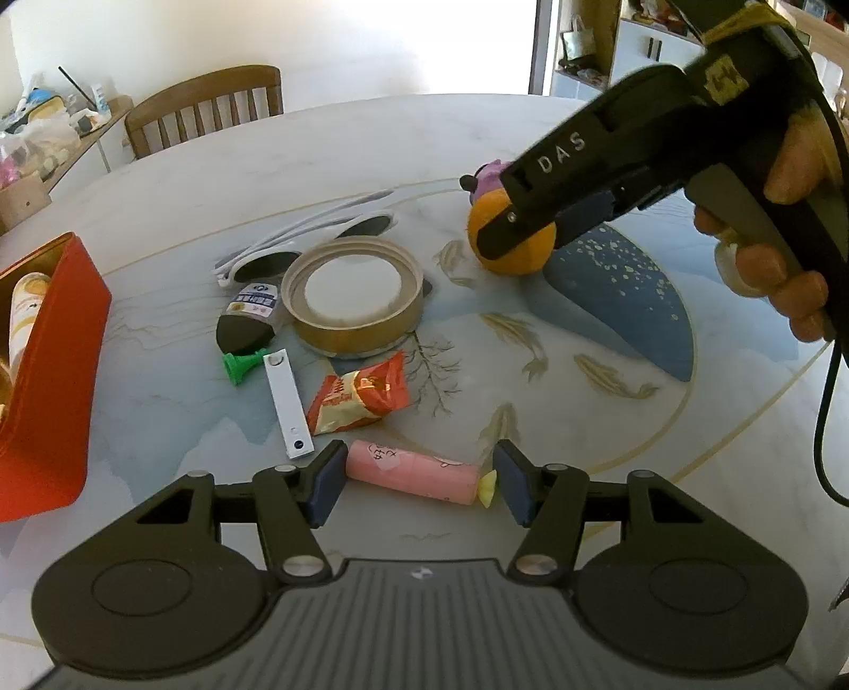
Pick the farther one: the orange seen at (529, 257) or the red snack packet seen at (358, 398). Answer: The orange.
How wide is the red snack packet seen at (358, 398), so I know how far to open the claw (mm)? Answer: 24 mm.
